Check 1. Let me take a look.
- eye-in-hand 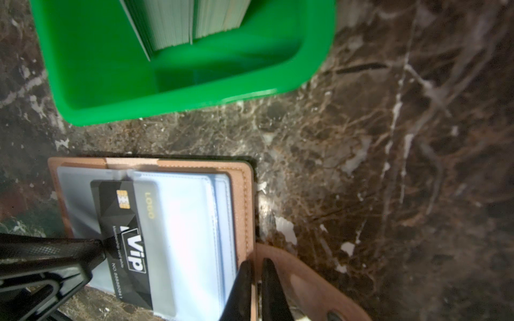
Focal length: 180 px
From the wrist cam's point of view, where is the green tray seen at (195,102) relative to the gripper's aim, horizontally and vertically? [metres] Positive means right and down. [-0.015, -0.080]
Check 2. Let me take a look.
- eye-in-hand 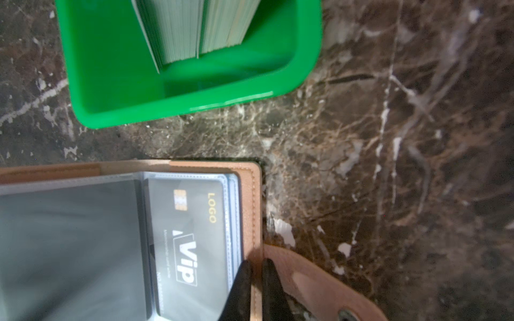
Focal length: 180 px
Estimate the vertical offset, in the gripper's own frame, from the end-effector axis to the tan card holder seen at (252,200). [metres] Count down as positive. -0.032
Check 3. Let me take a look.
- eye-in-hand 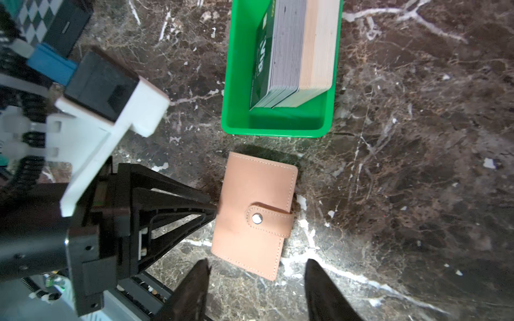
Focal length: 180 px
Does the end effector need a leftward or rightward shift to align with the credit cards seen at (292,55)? right
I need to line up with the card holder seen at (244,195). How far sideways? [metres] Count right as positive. -0.009
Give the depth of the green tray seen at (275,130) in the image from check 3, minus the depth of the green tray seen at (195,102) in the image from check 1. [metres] 0.103
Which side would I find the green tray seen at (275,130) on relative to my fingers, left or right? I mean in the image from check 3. right
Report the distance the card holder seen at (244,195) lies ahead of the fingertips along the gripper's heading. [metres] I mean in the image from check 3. 0.092
